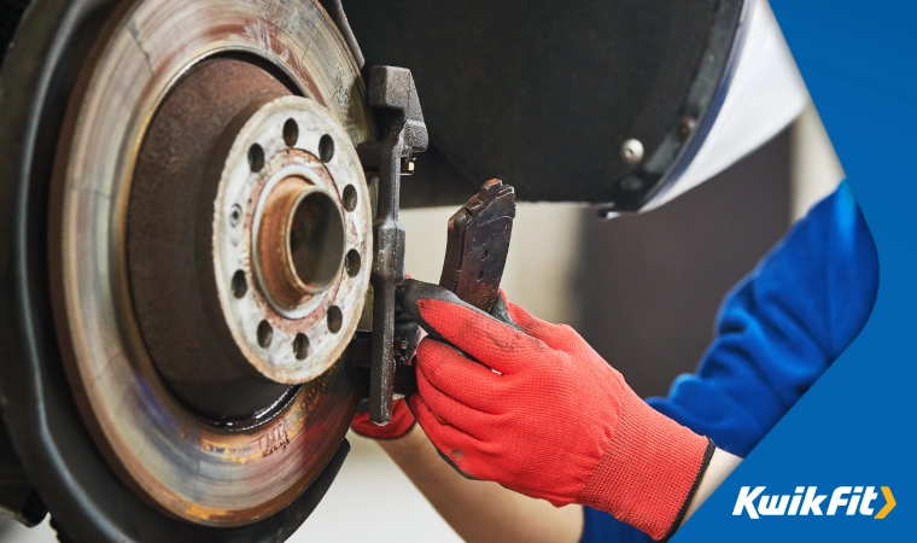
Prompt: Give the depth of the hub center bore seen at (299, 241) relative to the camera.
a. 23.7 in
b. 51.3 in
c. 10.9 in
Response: a.

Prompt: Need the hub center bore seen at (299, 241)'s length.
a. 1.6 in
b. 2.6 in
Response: b.

